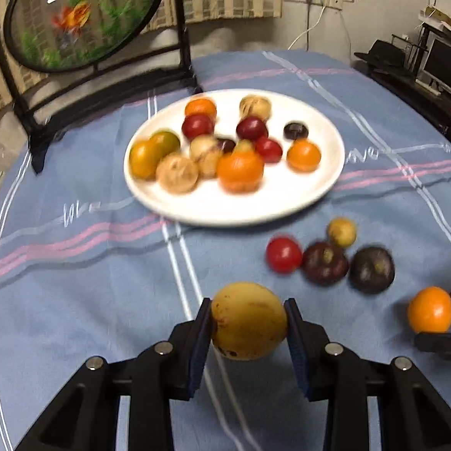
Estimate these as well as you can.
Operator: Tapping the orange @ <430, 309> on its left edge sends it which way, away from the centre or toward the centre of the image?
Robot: Away from the centre
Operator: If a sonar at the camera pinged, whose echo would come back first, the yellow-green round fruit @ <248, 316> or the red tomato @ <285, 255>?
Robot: The yellow-green round fruit
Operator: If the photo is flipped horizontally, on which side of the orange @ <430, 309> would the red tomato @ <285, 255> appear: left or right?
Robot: Right
